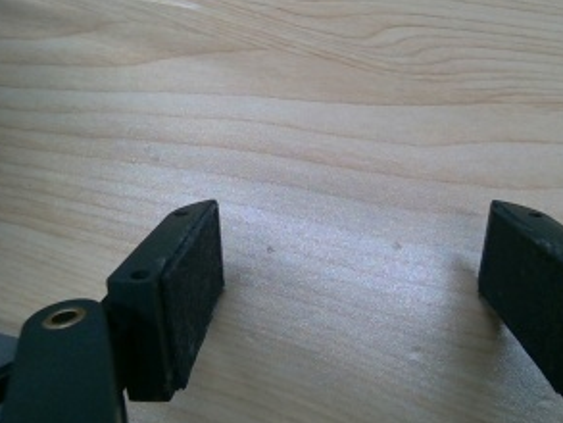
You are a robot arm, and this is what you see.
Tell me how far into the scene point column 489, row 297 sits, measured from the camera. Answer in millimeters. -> 100 millimeters
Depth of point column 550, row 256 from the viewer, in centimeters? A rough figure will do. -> 7 centimeters
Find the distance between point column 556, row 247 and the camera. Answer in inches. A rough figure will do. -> 3 inches
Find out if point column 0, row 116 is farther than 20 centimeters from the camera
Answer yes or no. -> no
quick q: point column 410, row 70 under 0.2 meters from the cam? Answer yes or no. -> yes
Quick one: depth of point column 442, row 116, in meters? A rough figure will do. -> 0.13 meters
